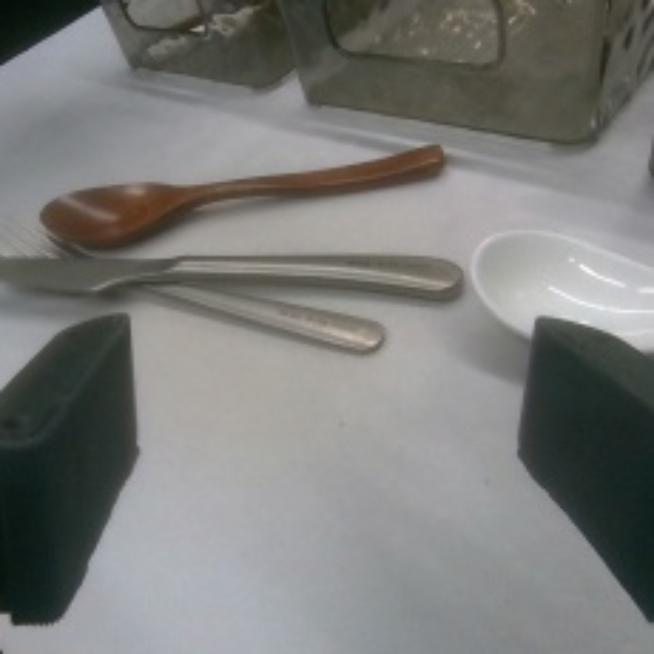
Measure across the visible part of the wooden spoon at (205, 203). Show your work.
True span ≈ 17.2 cm
Opposite edges: (44, 224), (433, 175)
Span in the image = sqrt((433 - 44)^2 + (224 - 175)^2) = 392 px
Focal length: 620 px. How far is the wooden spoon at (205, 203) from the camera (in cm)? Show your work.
Depth = focal length * true span / span in the image = 620 * 17.2 / 392 = 27.2 cm
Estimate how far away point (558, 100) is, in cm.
23.0
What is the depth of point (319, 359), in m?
0.20
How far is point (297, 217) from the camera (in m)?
0.26
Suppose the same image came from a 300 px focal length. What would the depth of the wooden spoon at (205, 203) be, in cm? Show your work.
Depth = focal length * true span / span in the image = 300 * 17.2 / 392 = 13.2 cm
